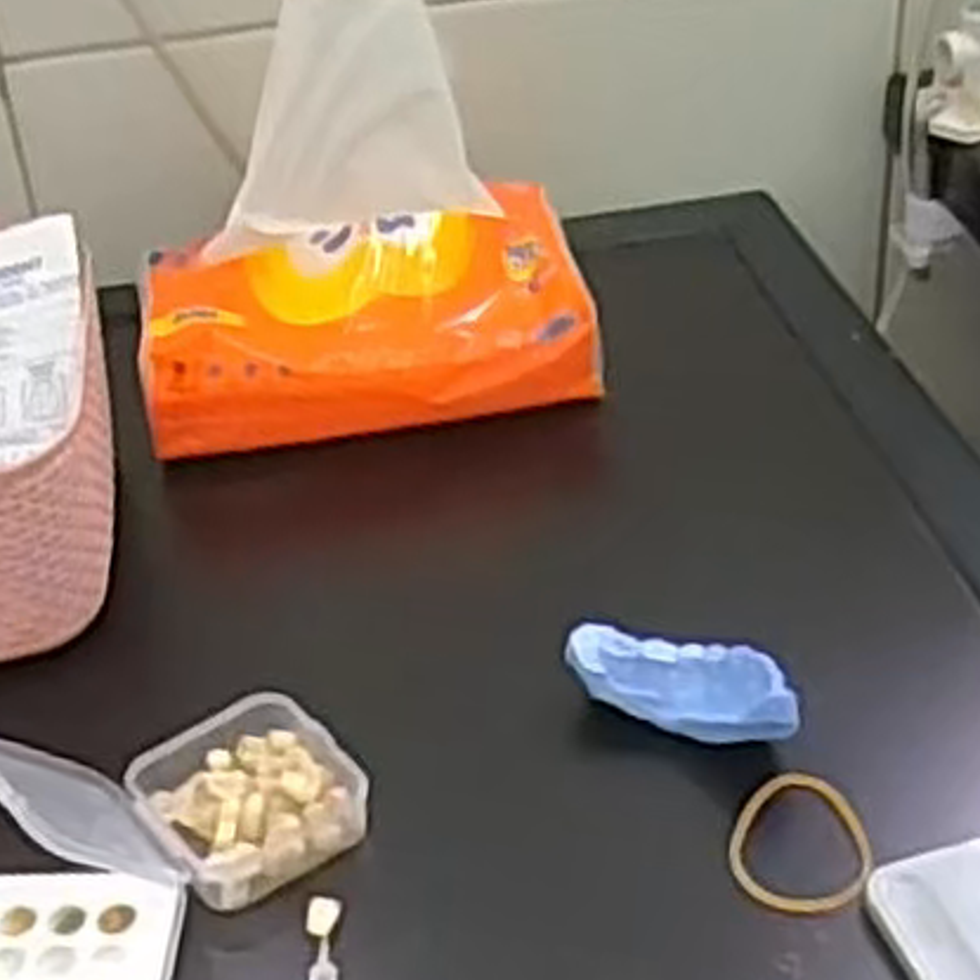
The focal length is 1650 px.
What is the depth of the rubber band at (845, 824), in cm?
45.3
